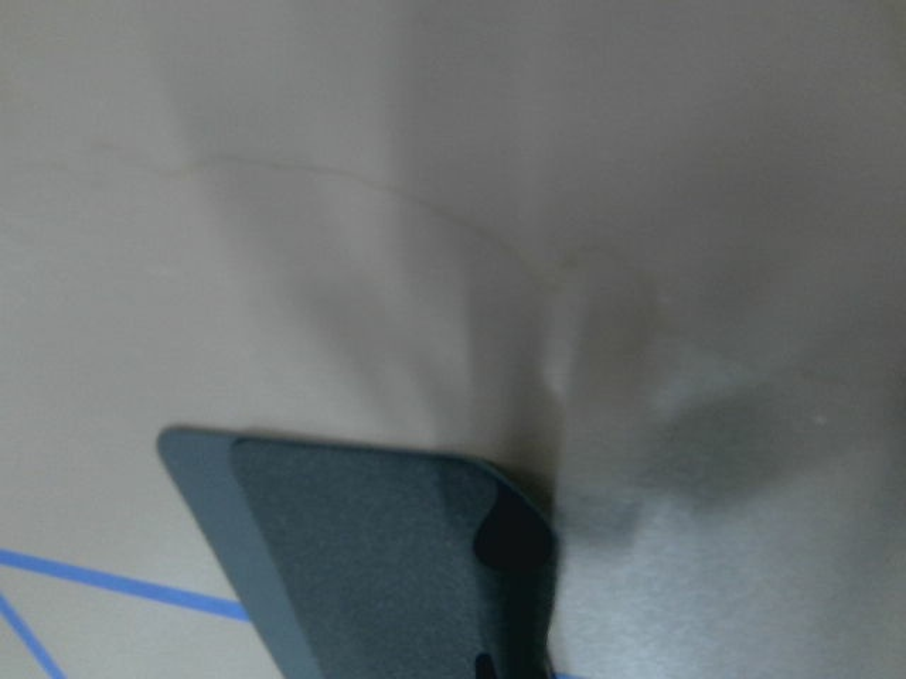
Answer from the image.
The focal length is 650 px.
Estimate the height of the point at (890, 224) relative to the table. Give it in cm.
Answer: Its height is 0 cm.
